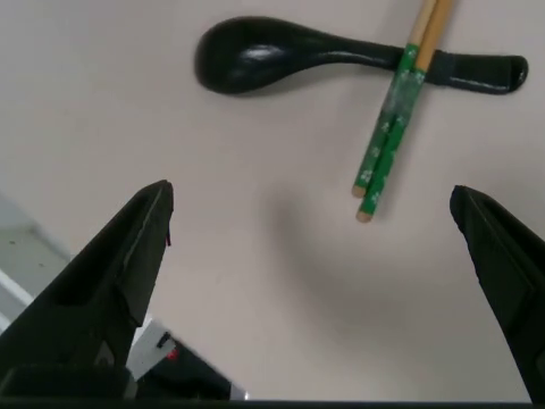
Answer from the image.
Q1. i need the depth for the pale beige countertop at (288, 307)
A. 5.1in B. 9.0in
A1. B

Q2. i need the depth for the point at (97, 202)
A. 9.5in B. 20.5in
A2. A

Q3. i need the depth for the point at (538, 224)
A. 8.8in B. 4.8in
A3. A

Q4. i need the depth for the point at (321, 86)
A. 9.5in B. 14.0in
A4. A

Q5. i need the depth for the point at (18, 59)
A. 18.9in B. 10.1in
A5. B

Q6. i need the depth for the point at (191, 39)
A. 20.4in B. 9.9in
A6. B

